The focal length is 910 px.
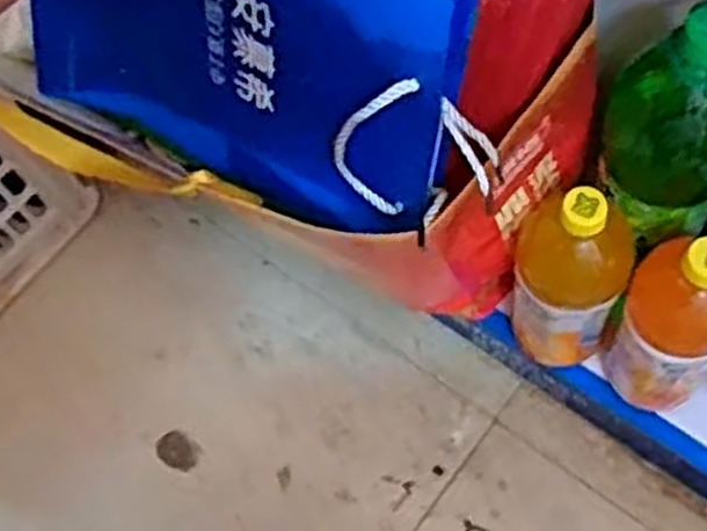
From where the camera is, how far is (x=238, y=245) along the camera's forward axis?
0.940m

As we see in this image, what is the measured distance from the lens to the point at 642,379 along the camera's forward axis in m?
0.682

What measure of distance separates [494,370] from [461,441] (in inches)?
2.85

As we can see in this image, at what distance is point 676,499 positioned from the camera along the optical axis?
0.781 metres

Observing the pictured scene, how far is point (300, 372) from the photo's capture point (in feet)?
2.887

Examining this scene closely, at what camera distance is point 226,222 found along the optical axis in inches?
37.37

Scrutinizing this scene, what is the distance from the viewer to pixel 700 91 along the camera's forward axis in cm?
54.1

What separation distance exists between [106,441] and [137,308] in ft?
0.427

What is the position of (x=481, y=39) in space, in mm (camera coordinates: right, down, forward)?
(70, -121, 489)

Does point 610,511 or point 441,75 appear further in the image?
point 610,511

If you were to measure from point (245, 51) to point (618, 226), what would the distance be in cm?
27.7

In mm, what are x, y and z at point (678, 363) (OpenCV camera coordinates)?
(234, 71, 629)

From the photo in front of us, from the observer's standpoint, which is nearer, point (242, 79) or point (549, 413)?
point (242, 79)

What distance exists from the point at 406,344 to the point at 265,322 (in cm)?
13.9

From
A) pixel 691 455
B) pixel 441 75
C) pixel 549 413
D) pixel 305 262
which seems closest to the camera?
pixel 441 75

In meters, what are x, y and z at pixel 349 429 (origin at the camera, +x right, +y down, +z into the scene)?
(-0.001, 0.151, 0.852)

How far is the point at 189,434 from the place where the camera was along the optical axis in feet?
2.871

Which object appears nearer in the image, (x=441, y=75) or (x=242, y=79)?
(x=441, y=75)

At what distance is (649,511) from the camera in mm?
785

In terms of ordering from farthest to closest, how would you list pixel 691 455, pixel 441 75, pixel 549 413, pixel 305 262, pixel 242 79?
pixel 305 262 → pixel 549 413 → pixel 691 455 → pixel 242 79 → pixel 441 75

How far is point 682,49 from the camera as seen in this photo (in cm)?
52.0

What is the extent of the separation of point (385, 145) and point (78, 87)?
255 mm

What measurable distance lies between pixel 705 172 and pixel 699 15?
0.113m
